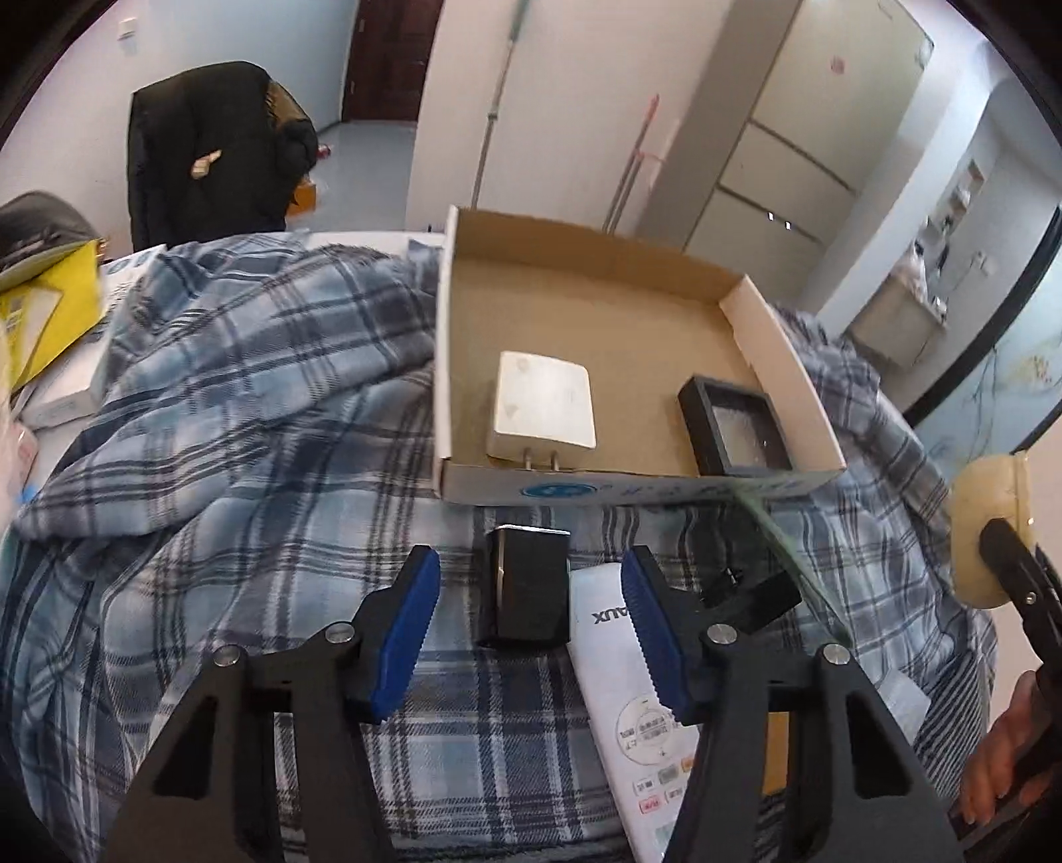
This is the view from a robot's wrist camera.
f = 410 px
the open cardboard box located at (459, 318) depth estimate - 8.9 in
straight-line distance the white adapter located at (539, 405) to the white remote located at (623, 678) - 4.8 in
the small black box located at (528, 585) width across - 1.2 in
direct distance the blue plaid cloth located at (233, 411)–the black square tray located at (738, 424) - 11.1 in
